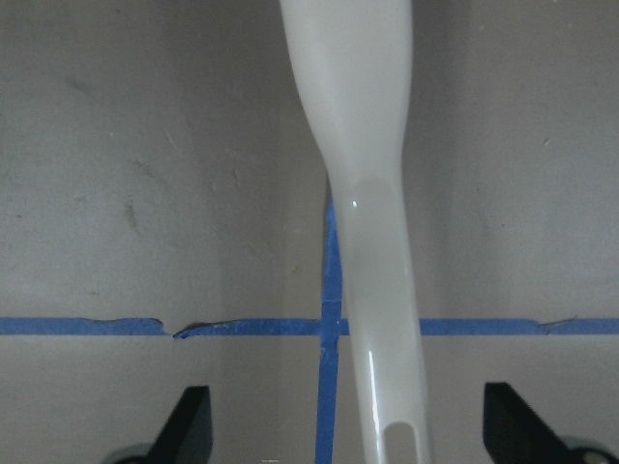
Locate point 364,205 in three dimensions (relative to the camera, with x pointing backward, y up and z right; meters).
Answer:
(-0.149, 0.008, 0.016)

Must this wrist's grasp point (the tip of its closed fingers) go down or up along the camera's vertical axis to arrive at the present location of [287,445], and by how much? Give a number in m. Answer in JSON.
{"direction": "down", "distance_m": 0.063}

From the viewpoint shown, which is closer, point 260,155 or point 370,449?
point 370,449

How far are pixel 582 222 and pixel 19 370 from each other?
0.950 feet

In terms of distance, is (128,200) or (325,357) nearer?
(128,200)

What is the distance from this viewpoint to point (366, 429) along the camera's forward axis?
0.155m

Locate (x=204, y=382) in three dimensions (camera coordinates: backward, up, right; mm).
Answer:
(-235, -81, -58)

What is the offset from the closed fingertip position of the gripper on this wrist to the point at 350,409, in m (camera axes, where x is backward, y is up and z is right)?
(-0.087, -0.039, 0.009)

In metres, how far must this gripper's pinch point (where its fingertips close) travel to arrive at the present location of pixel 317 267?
0.070

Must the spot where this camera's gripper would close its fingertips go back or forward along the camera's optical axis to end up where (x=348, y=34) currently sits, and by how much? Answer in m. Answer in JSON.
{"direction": "back", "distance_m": 0.025}

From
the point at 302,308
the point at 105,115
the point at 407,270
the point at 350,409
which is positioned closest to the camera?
the point at 407,270

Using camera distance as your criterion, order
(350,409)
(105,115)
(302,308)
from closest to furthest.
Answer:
(105,115) < (302,308) < (350,409)

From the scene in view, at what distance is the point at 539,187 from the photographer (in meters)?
0.205

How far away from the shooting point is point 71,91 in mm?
182

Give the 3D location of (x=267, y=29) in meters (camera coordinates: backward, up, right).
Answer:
(-0.177, 0.079, -0.019)

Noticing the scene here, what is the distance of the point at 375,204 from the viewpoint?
149 millimetres

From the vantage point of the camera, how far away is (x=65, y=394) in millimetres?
234

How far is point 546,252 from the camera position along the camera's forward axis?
0.218m

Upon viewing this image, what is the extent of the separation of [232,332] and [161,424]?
0.237 ft

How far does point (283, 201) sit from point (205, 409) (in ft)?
0.315

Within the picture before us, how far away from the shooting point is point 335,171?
14.9 centimetres

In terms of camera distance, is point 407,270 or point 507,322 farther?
point 507,322

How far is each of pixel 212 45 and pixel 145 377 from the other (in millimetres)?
167

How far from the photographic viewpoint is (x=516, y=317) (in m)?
0.230

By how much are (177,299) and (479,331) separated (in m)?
0.154

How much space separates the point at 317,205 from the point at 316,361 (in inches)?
3.36

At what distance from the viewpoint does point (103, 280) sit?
0.212 metres
